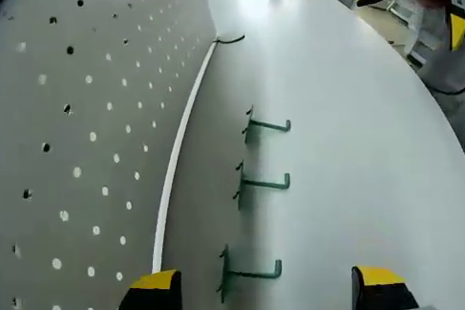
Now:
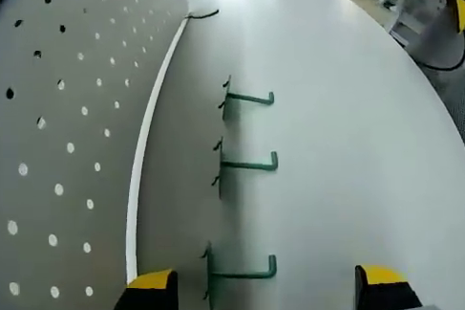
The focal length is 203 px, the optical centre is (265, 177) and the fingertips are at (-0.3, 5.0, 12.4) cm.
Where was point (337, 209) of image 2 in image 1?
[341, 223]
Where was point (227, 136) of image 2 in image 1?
[248, 158]
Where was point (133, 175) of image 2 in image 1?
[164, 188]
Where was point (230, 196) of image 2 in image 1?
[248, 208]
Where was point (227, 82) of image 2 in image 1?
[250, 110]
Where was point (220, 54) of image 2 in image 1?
[244, 79]
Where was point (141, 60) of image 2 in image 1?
[175, 85]
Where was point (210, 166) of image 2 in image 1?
[232, 182]
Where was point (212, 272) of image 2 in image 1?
[227, 270]
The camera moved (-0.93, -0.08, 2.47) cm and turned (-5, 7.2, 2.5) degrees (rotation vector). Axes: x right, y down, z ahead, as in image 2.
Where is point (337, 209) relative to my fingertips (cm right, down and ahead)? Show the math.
Match in image 1: (341, 223)
Lens distortion: too large to triangulate
Estimated depth ≈ 13.3 cm
Right of the camera ≈ 5.0 cm
Down from the camera ≈ 2.2 cm
Offset = (right, down, depth) - fingertips = (5.0, 2.2, 13.3) - (-0.3, 5.0, 12.4) = (5.3, -2.8, 0.9) cm
If I closed now, would that point be between the fingertips? no
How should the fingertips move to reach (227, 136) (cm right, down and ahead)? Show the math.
Match in image 1: (248, 158)
Lens distortion: small
Without the rotation = (248, 158) rotated by (5, -7.2, -2.5) degrees = (220, 141)
Disparity in x = 220 - 227 = -7 px, too small to triangulate
Estimated depth ≈ 15.6 cm
Right of the camera = (x - centre x) * depth / focal length = (227 - 265) * 15.6 / 203 = -2.9 cm
Down from the camera = (y - centre y) * depth / focal length = (136 - 177) * 15.6 / 203 = -3.2 cm
Offset = (right, down, depth) - fingertips = (-2.9, -3.2, 15.6) - (-0.3, 5.0, 12.4) = (-2.6, -8.2, 3.2) cm
If I closed now, would that point be between the fingertips? no
